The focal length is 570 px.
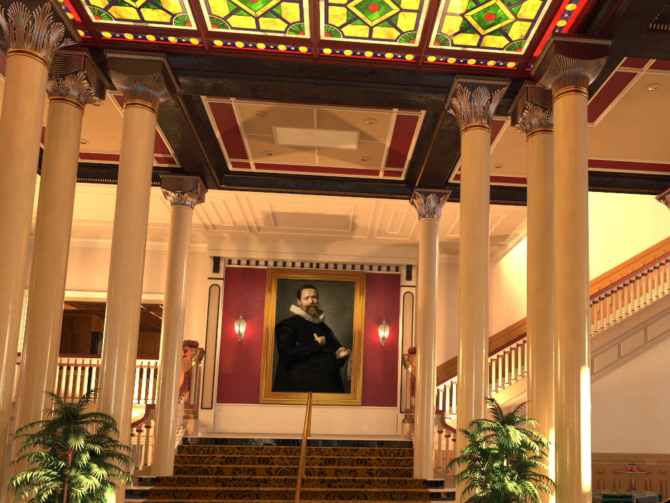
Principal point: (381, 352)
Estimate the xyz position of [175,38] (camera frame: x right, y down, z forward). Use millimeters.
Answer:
(-2403, -3611, 6535)

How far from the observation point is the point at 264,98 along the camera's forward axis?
284 inches

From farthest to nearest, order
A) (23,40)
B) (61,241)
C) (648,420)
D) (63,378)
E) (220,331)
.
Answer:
(220,331) → (648,420) → (63,378) → (61,241) → (23,40)

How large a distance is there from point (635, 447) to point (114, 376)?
9554mm

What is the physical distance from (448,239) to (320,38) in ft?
25.8

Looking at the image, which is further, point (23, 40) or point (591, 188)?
point (591, 188)

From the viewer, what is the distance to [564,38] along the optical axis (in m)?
5.91

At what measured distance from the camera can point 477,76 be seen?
6657mm

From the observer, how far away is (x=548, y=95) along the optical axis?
6.75m

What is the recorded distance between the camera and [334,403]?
561 inches

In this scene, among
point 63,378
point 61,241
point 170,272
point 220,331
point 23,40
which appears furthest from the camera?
point 220,331

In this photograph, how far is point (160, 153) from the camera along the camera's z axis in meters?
9.44

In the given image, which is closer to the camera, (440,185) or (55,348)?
(55,348)

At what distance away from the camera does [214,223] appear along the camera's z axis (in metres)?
13.1

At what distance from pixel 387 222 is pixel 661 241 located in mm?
8244

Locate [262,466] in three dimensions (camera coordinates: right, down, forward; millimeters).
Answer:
(-1912, 1880, 9415)

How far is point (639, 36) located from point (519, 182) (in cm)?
437

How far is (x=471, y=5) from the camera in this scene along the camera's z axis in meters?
5.94

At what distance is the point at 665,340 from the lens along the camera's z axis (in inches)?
454

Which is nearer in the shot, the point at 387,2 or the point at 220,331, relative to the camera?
the point at 387,2

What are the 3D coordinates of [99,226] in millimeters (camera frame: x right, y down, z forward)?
(-6697, -2985, 13488)

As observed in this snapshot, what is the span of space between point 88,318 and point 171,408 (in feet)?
29.7

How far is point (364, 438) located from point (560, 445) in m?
5.82
